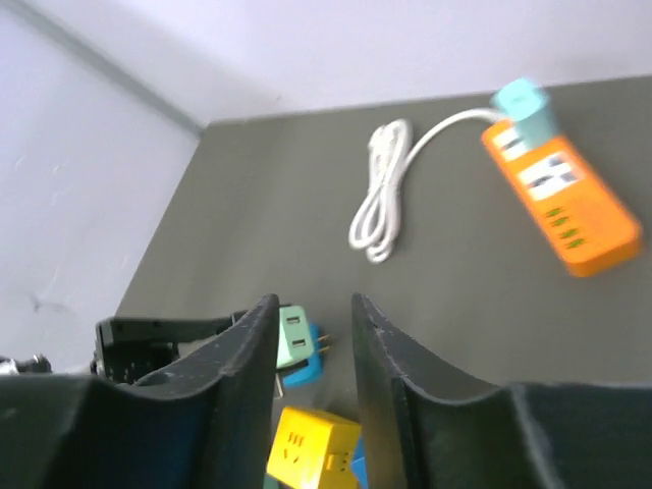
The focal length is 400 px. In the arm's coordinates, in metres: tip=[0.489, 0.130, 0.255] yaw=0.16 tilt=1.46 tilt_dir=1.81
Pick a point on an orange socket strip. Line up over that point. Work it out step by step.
Orange socket strip: pixel (587, 224)
Where the gripper would land: (500, 402)
Gap right in the image ≈ 0.098 m
Gap up in the image ≈ 0.107 m
Image right, in the arm's axes = (cos(yaw), sin(yaw)) = (cos(0.16), sin(0.16)) = (0.987, 0.159)
Image up, in the arm's axes = (-sin(yaw), cos(yaw)) = (-0.159, 0.987)
Move = gap right · image right + gap up · image up = 0.098 · (0.987, 0.159) + 0.107 · (-0.159, 0.987) = (0.080, 0.121) m
New position = tip + move = (0.489, 0.130) + (0.080, 0.121) = (0.569, 0.251) m
Length of the move = √(0.080² + 0.121²) = 0.145 m
Lined up before moving (within 0.02 m)? 0.145 ≥ 0.02, so no
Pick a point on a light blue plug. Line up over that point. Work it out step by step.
Light blue plug: pixel (522, 101)
Where the gripper would land: (500, 402)
Gap right in the image ≈ 0.089 m
Gap up in the image ≈ 0.204 m
Image right, in the arm's axes = (cos(yaw), sin(yaw)) = (cos(0.16), sin(0.16)) = (0.987, 0.159)
Image up, in the arm's axes = (-sin(yaw), cos(yaw)) = (-0.159, 0.987)
Move = gap right · image right + gap up · image up = 0.089 · (0.987, 0.159) + 0.204 · (-0.159, 0.987) = (0.055, 0.215) m
New position = tip + move = (0.489, 0.130) + (0.055, 0.215) = (0.544, 0.345) m
Length of the move = √(0.055² + 0.215²) = 0.222 m
Lined up before moving (within 0.02 m)? 0.222 ≥ 0.02, so no
